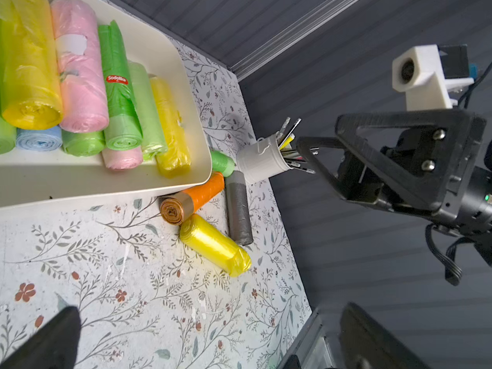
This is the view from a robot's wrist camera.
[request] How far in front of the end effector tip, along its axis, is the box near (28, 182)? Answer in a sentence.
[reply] Moving straight along its axis, the tool tip reaches the level of the box near (28, 182) after 18.3 cm.
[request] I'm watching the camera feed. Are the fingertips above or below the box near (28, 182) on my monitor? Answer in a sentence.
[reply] In the camera image, the fingertips are below the box near (28, 182).
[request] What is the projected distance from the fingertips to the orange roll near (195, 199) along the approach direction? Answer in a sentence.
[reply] Along the tool axis, the orange roll near (195, 199) sits beyond the tool tip by 29.5 cm.
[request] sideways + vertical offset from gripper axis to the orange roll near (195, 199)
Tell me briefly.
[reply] Move 2.0 cm to the left and 14.4 cm down.
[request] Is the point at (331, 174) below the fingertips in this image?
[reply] No.
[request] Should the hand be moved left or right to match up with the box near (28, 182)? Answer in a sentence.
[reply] To bring the tool in line with the box near (28, 182), nudge it left.
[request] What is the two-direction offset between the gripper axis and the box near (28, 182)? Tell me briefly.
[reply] Move 19.2 cm to the left and 5.1 cm down.
